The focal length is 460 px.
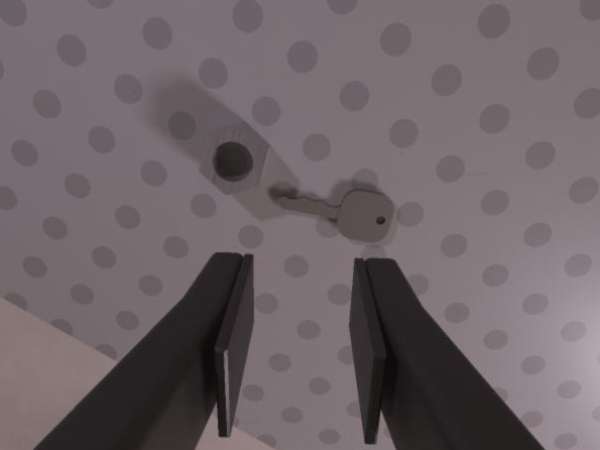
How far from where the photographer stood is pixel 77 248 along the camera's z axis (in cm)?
22.0

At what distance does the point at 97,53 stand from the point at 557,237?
212mm

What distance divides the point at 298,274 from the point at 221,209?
0.049 meters

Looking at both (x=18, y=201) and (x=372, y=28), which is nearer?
(x=372, y=28)

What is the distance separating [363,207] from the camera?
20.2cm

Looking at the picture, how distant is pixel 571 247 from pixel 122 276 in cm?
21.2

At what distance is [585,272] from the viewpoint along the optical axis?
8.40 inches

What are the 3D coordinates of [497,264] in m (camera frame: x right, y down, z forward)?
(0.092, 0.019, 0.214)

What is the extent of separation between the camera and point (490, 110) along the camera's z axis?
18.7 centimetres

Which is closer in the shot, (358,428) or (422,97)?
(422,97)

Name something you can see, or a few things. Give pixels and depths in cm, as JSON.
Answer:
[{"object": "nut", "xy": [223, 174], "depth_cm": 19.3}, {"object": "key", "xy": [350, 213], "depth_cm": 20.3}]

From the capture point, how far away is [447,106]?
0.615 ft

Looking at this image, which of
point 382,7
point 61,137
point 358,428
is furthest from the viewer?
point 358,428

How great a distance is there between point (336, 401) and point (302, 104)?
159 millimetres

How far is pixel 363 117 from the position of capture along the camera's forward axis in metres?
0.190

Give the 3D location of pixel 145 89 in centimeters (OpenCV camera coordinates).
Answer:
(-6.4, -5.6, 19.0)

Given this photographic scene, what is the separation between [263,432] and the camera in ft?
0.854

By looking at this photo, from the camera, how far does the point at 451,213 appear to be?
0.672ft
